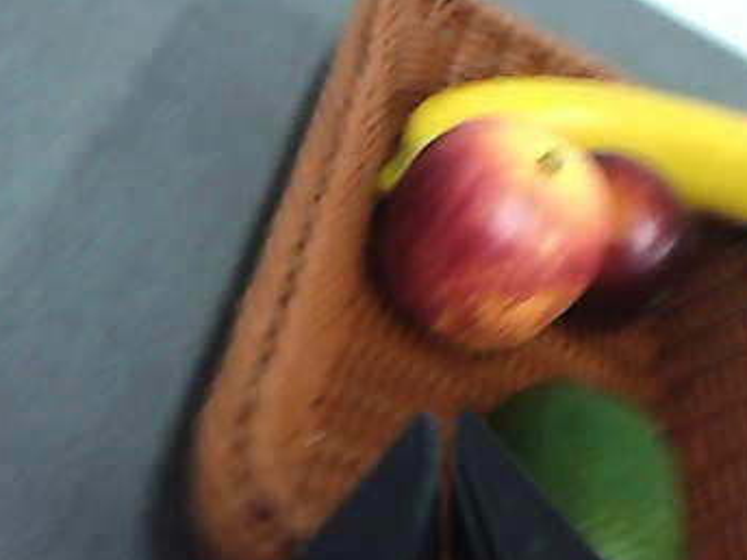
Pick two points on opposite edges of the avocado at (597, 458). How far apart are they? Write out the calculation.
Real span: about 5.6 cm
Endpoints: (538, 387), (681, 559)
Span in the image = sqrt((681 - 538)^2 + (559 - 387)^2) = 224 px
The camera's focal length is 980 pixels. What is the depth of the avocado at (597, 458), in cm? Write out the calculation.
Distance = focal length * real span / span in the image = 980 * 5.6 / 224 = 24.5 cm
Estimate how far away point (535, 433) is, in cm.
25.7
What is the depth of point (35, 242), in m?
0.29
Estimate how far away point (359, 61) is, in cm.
32.5
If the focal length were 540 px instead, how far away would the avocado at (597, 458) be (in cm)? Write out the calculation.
Distance = focal length * real span / span in the image = 540 * 5.6 / 224 = 13.5 cm
